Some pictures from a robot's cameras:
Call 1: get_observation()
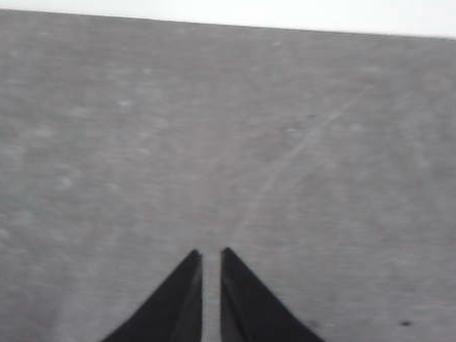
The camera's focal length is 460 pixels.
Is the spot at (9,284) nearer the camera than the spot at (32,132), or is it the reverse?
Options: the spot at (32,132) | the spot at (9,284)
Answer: the spot at (9,284)
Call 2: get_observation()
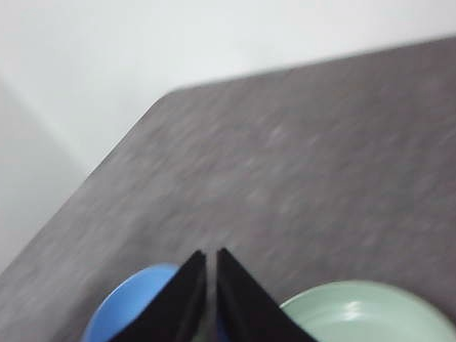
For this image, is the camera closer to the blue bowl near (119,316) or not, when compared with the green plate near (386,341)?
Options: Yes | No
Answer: No
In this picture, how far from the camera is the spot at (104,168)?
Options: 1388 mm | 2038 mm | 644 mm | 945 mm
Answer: 945 mm
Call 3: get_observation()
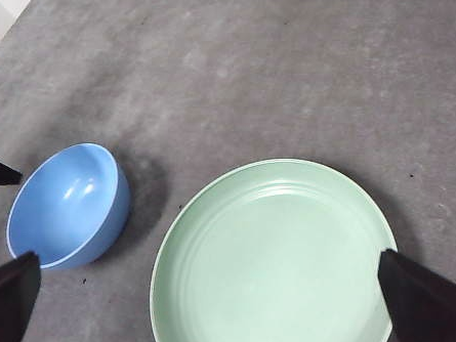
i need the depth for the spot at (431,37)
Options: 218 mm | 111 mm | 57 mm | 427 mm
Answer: 427 mm
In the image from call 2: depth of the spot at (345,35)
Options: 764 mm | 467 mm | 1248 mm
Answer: 764 mm
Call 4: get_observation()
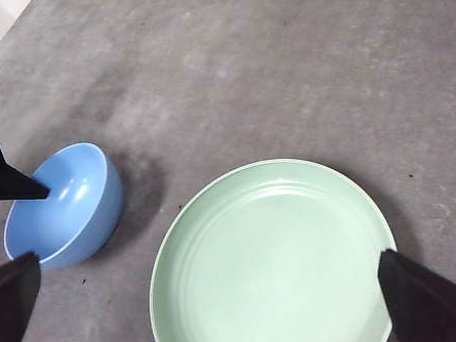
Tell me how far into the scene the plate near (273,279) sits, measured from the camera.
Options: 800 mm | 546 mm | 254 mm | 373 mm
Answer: 373 mm
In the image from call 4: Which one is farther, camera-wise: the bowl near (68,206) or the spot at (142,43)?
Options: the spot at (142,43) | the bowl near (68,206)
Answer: the spot at (142,43)
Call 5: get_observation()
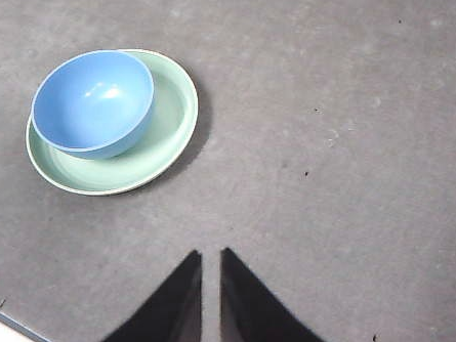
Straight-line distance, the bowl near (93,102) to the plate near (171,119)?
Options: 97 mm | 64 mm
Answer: 97 mm
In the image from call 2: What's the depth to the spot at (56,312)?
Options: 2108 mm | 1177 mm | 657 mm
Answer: 657 mm
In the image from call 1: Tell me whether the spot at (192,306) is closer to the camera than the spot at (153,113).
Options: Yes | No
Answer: Yes
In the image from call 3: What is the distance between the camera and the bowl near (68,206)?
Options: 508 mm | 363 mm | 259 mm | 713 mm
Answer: 508 mm
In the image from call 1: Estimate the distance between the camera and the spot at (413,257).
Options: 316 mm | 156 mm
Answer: 316 mm
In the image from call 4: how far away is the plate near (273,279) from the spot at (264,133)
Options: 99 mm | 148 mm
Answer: 148 mm
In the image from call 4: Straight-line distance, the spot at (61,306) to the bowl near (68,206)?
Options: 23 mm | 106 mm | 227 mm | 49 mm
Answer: 106 mm
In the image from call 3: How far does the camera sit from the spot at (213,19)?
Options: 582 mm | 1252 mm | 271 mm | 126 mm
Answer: 582 mm
